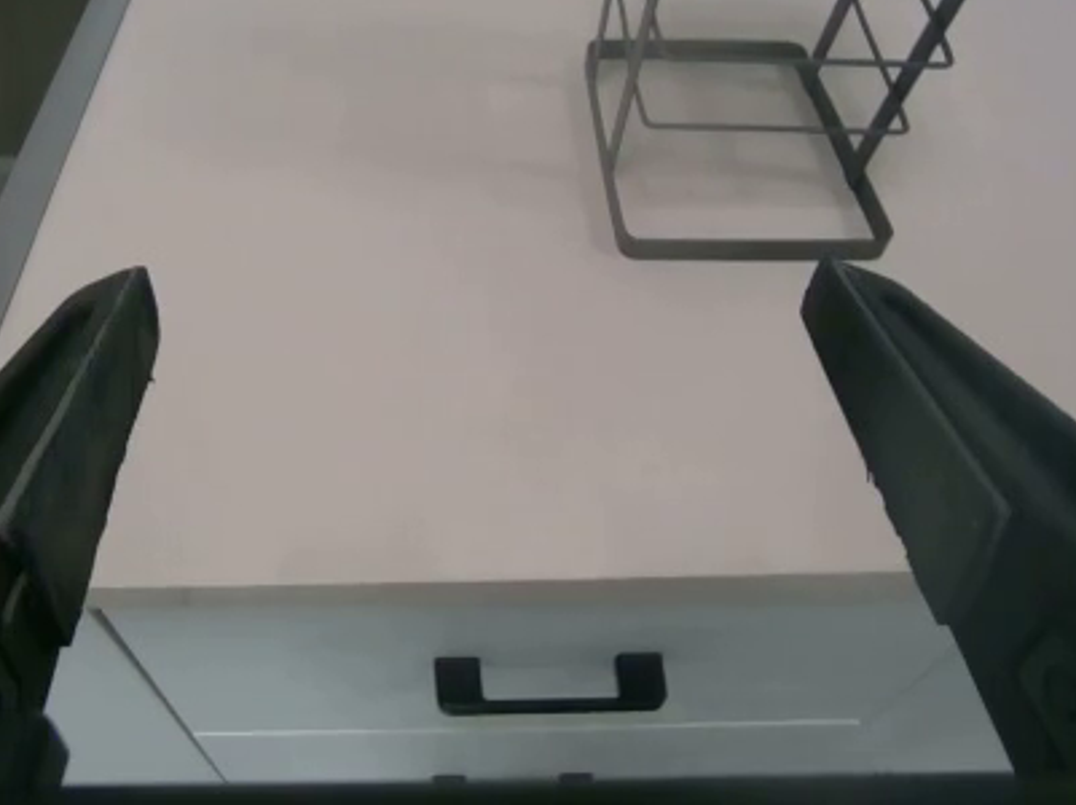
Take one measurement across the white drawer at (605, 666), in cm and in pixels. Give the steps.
Real span ≈ 38.1 cm
Endpoints: (149, 670), (932, 664)
Span in pixels = √((932 − 149)² + (670 − 664)²) = 783 px
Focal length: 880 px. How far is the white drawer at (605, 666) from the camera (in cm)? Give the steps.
Distance = focal length × real span ÷ span in pixels = 880 × 38.1 ÷ 783 = 42.8 cm
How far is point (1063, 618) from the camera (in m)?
0.08
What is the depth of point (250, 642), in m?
0.37
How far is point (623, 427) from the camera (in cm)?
33.8
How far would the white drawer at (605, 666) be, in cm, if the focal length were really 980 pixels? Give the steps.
Distance = focal length × real span ÷ span in pixels = 980 × 38.1 ÷ 783 = 47.7 cm
